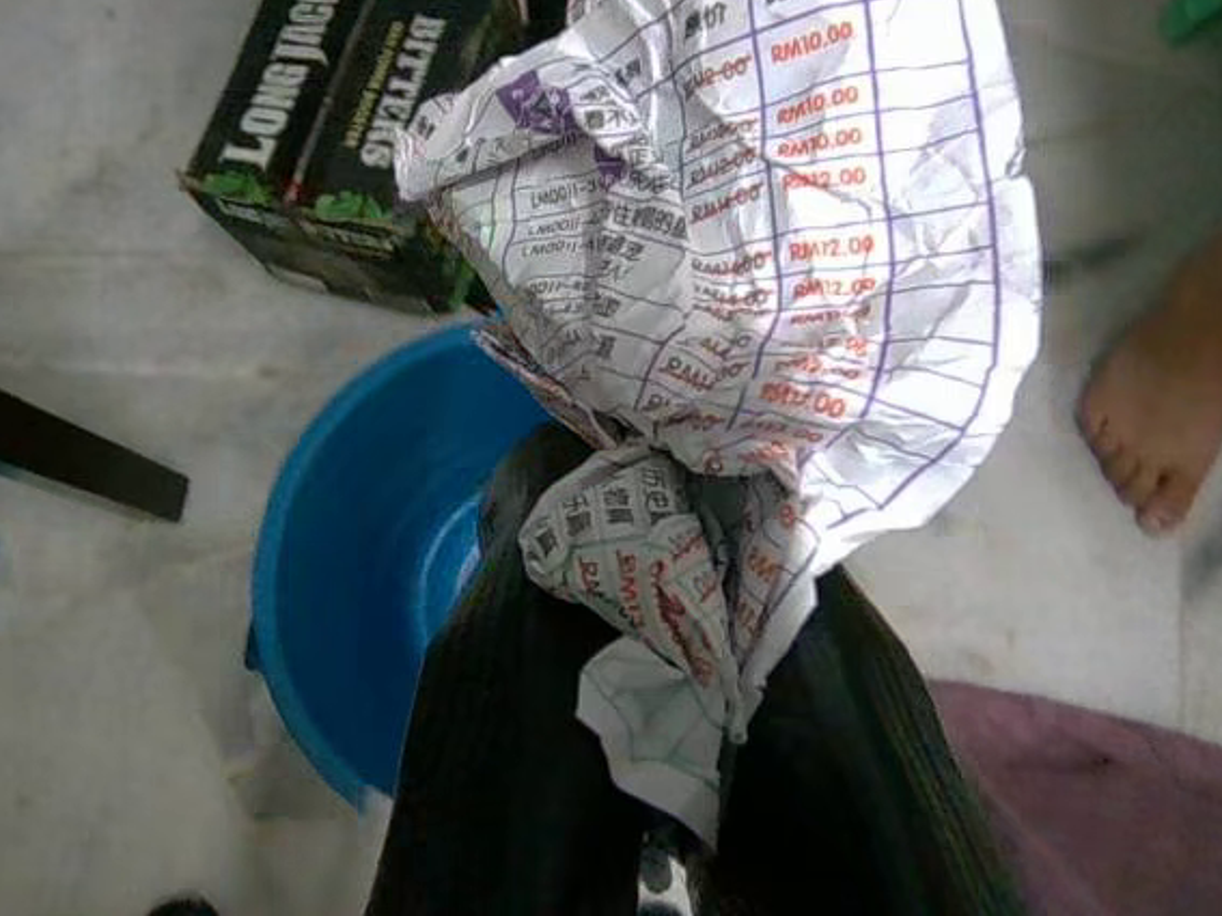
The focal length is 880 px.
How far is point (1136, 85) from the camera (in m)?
0.817
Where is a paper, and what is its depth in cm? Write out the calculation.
Location: (740, 205)
Edge pixels: (551, 406), (1036, 245)
Size in the image = √((1036 - 551)² + (406 - 245)²) = 511 px
Actual size ≈ 4.3 cm
Depth = focal length · actual size / size in the image = 880 · 4.3 / 511 = 7.4 cm
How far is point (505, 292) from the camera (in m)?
0.083
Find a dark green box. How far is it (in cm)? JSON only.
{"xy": [356, 33], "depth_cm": 63.2}
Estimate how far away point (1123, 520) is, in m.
0.663
